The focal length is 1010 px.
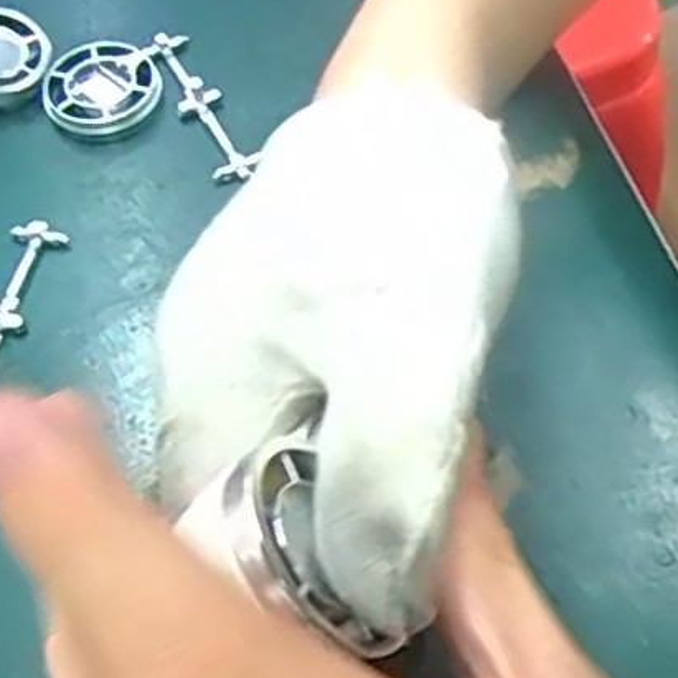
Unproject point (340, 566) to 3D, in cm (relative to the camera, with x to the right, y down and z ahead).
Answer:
(0.0, 3.6, 16.0)

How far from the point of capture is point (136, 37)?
0.752m

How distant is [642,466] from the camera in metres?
0.286

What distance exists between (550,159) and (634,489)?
0.109m

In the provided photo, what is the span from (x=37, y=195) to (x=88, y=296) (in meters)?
0.044

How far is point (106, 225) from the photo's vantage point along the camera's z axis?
1.039 feet

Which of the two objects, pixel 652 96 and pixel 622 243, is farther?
pixel 652 96

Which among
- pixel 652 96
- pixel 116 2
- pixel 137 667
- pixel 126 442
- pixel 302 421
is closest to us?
pixel 137 667

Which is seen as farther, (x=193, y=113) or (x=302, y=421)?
(x=193, y=113)

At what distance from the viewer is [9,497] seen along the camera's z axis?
0.125 metres

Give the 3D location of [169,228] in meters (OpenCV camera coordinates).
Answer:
(-0.054, -0.035, 0.318)

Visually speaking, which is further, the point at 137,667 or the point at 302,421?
the point at 302,421

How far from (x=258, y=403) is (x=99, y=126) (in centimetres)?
17.9

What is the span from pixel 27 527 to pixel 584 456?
0.655 feet

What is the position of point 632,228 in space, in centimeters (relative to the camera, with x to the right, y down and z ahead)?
(9.2, -3.5, 31.7)

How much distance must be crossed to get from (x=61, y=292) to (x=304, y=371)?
0.136 metres

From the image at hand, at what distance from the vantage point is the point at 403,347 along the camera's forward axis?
0.186 metres

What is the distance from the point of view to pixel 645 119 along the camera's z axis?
80.5 cm

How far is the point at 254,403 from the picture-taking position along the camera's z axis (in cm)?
18.9

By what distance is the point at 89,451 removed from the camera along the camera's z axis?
12.5 cm

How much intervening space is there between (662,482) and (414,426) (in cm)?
13.7

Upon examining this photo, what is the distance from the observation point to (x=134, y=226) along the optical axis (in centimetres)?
31.7

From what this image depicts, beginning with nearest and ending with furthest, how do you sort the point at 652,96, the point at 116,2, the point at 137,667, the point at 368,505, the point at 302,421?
the point at 137,667, the point at 368,505, the point at 302,421, the point at 116,2, the point at 652,96
